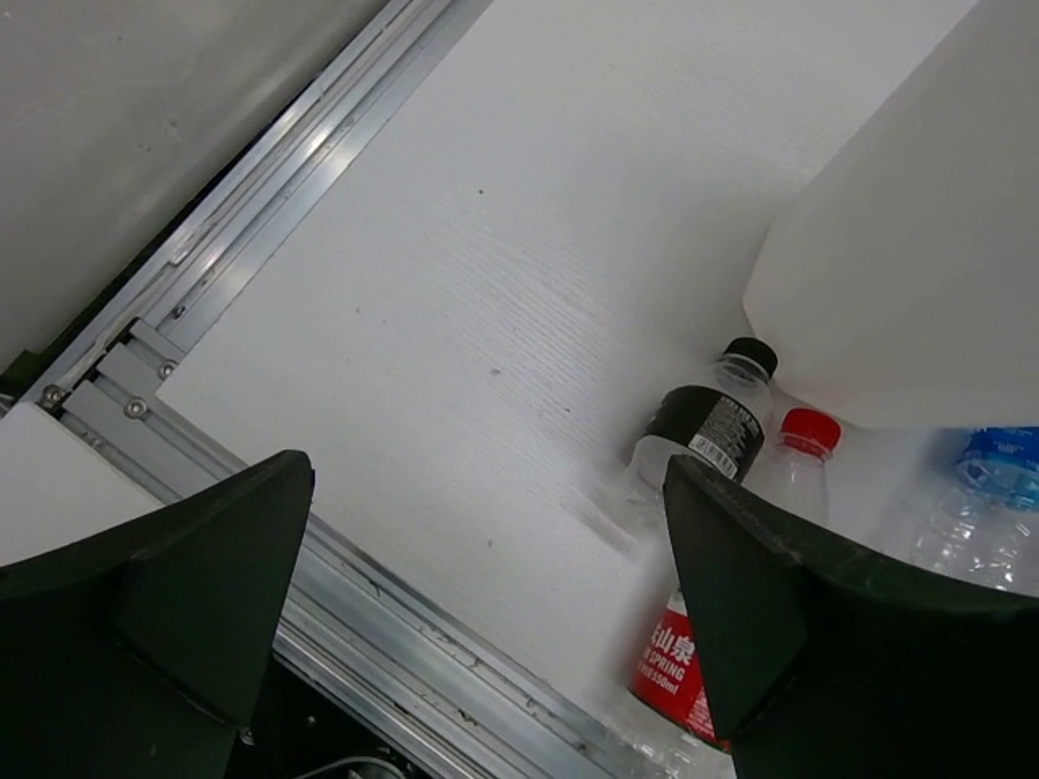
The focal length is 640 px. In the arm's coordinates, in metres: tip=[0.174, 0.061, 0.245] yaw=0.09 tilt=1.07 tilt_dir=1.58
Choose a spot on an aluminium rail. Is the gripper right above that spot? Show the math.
Aluminium rail: at (244, 244)
Going straight down, the gripper lands at: (447, 494)
Gap right in the image ≈ -0.132 m
Gap up in the image ≈ 0.158 m
Image right, in the arm's axes = (cos(yaw), sin(yaw)) = (cos(0.09), sin(0.09)) = (0.996, 0.090)
Image up, in the arm's axes = (-sin(yaw), cos(yaw)) = (-0.090, 0.996)
Move = gap right × image right + gap up × image up = -0.132 × (0.996, 0.090) + 0.158 × (-0.090, 0.996) = (-0.146, 0.145) m
Goal = tip + move = (0.174, 0.061) + (-0.146, 0.145) = (0.028, 0.206) m
Distance to move = √((-0.146)² + 0.145²) = 0.206 m
Lined up (within 0.02 m)? 0.206 ≥ 0.02, so no
